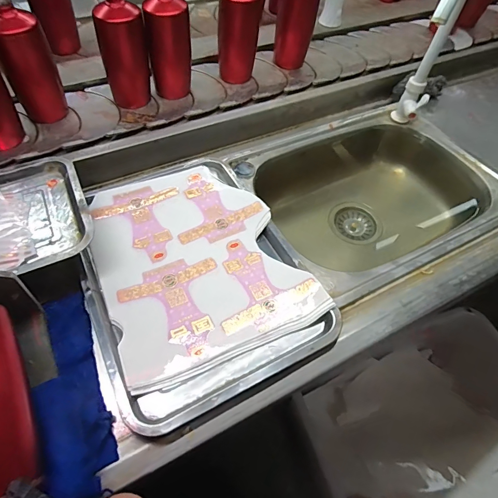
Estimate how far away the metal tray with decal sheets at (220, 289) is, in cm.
51.1
